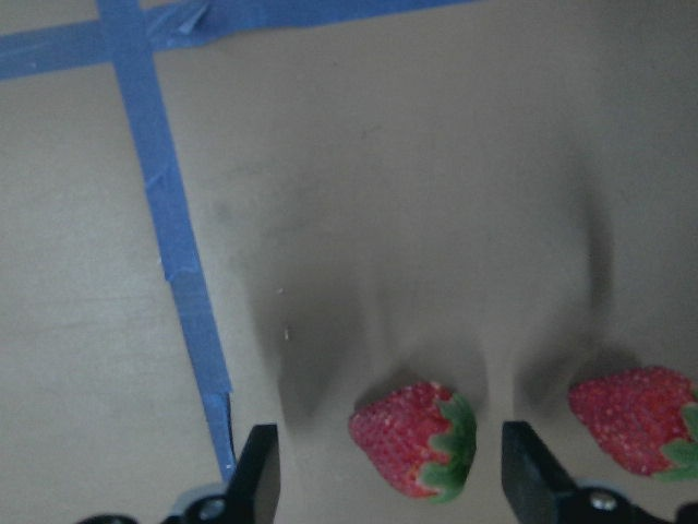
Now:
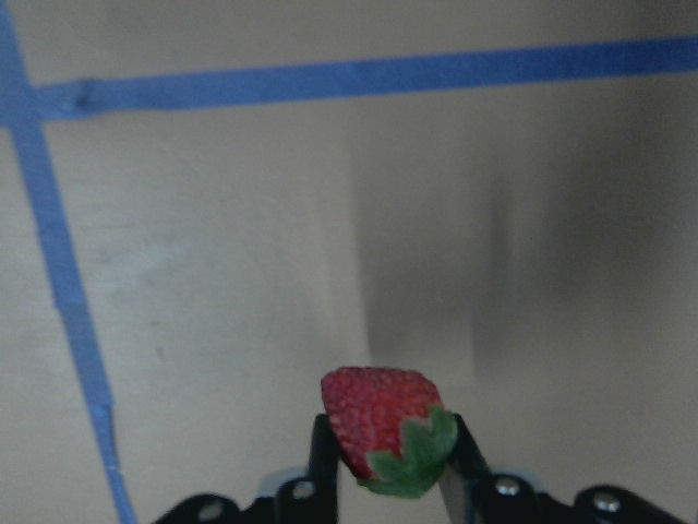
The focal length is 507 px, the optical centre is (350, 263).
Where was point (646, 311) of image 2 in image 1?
out of view
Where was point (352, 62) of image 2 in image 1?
out of view
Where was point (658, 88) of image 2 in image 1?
out of view
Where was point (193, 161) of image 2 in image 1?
[329, 90]
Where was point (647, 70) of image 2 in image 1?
out of view
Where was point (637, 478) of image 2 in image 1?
out of view
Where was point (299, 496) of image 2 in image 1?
on the gripper
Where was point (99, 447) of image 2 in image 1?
[214, 442]
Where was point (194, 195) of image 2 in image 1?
[329, 133]
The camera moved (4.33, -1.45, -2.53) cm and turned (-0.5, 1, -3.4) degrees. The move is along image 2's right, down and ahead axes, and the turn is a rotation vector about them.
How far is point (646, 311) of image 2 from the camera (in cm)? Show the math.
Match in image 1: out of view, so can't triangulate
Depth ≈ 18.1 cm
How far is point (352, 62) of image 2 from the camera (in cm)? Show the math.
Match in image 1: out of view, so can't triangulate
Depth ≈ 14.9 cm
